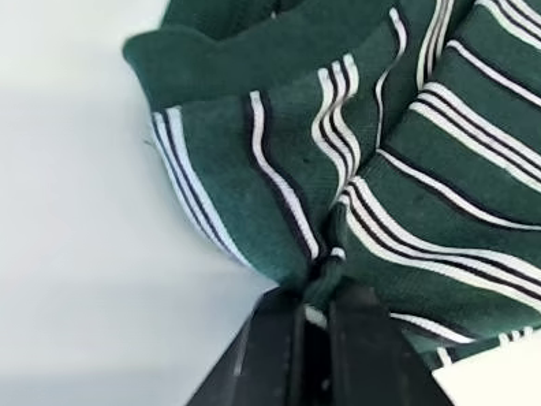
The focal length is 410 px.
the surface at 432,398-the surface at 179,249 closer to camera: surface at 432,398
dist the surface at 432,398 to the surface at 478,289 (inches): 2
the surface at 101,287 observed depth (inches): 4
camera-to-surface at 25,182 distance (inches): 4
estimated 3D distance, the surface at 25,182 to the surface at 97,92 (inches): 1
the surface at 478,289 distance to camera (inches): 4
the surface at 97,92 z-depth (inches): 4
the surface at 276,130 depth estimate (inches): 4
